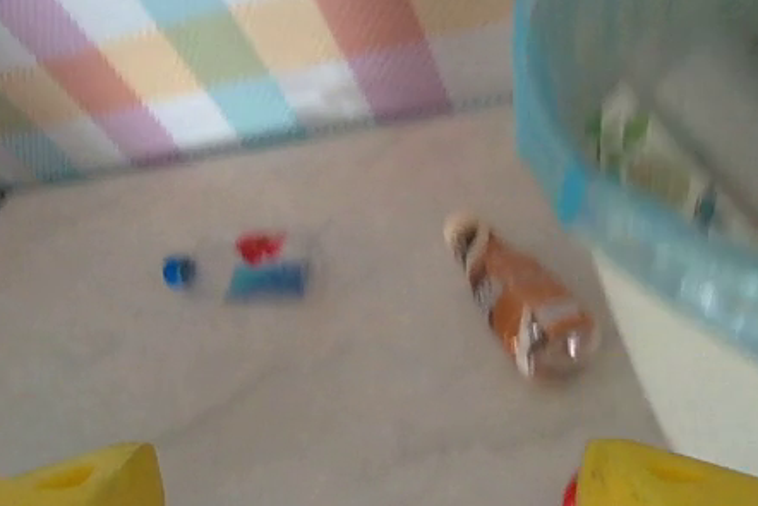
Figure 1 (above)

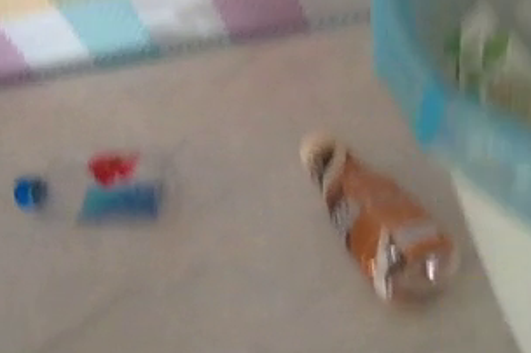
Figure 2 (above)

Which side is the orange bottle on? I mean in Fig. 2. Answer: right
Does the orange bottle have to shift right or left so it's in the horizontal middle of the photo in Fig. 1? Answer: left
